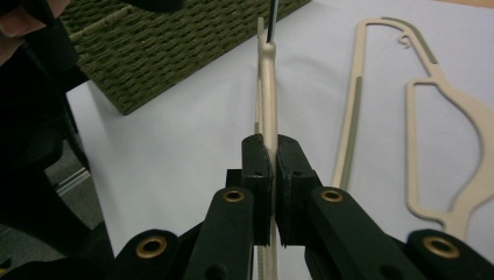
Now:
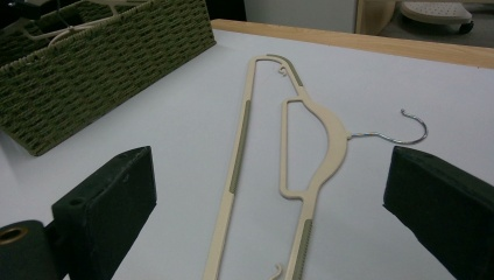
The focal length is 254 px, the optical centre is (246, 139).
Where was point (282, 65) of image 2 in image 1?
[404, 33]
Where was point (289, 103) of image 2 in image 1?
[417, 85]
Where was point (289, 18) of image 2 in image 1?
out of view
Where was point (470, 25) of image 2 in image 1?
out of view
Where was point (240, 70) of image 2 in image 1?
[345, 36]
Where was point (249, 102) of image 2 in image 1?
[360, 79]
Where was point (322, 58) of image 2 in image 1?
[466, 25]
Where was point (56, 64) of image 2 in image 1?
[147, 19]
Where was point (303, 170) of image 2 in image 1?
[442, 183]
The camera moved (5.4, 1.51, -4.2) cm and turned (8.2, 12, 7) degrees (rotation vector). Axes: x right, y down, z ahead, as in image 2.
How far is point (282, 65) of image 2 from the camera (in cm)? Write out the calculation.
Same point in image 1: (404, 33)
Lens distortion: small
With the camera's turn undone = (404, 33) rotated by (-8.2, -12, -7) degrees = (323, 68)
Disparity in x = 323 - 282 = 41 px
Pixels from centre = 323 - 246 = 77 px
Depth = (focal length * move right - pixels from centre * move ahead) / disparity = (254 * 5.4 - 77 * (-4.2)) / 41 = (1371.6 - (-323.4)) / 41 = 1695 / 41 = 41.3 cm
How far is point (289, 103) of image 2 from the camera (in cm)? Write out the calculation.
Same point in image 1: (417, 85)
Lens distortion: small
With the camera's turn undone = (417, 85) rotated by (-8.2, -12, -7) degrees = (341, 111)
Disparity in x = 341 - 289 = 52 px
Pixels from centre = 341 - 246 = 95 px
Depth = (focal length * move right - pixels from centre * move ahead) / disparity = (254 * 5.4 - 95 * (-4.2)) / 52 = (1371.6 - (-399)) / 52 = 1770.6 / 52 = 34.0 cm
